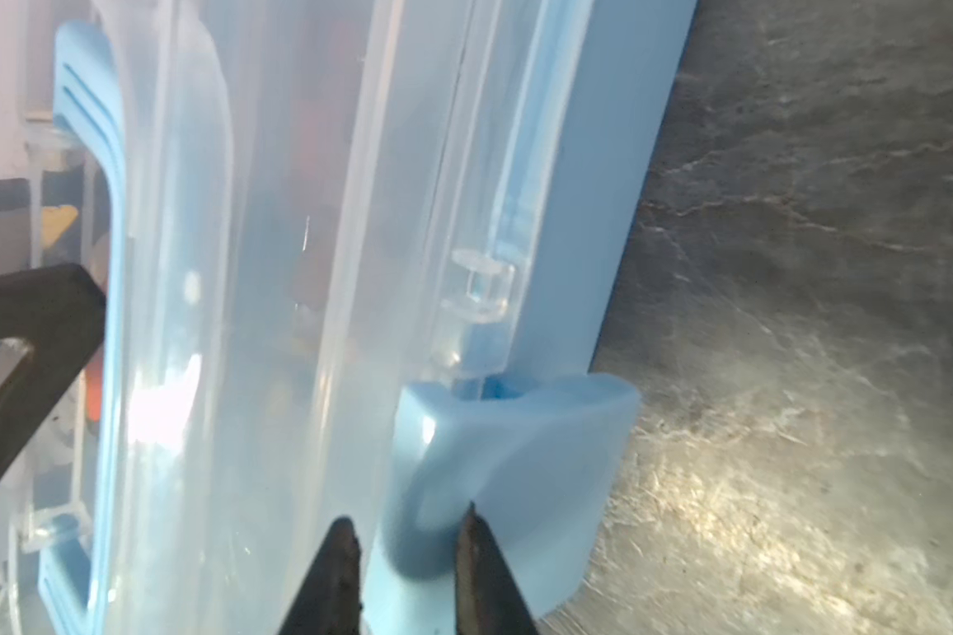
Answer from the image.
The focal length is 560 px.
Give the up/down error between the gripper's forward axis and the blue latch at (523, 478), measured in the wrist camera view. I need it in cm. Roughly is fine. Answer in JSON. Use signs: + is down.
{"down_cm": -1}
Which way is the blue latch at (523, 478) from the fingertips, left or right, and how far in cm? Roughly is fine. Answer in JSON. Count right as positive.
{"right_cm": 2}
